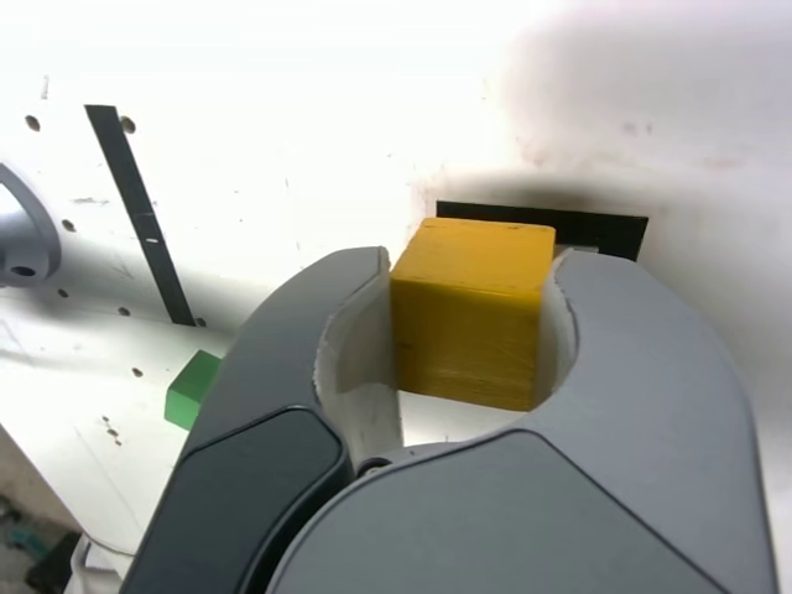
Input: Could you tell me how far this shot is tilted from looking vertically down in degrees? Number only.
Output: 39
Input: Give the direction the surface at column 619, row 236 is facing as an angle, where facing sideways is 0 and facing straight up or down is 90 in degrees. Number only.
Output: 90
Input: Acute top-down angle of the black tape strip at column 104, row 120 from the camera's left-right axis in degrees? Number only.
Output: 87
